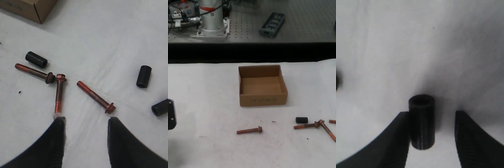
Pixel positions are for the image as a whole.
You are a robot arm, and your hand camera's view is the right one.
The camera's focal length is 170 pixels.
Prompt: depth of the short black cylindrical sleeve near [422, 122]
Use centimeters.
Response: 11.5 cm

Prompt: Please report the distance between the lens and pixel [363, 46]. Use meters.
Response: 0.130 m

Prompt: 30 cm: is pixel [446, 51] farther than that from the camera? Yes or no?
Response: No

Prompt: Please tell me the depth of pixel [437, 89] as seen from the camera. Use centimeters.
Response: 12.7 cm

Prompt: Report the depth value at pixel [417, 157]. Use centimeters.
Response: 15.7 cm

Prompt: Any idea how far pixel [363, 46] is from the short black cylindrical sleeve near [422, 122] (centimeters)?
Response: 7.0 cm

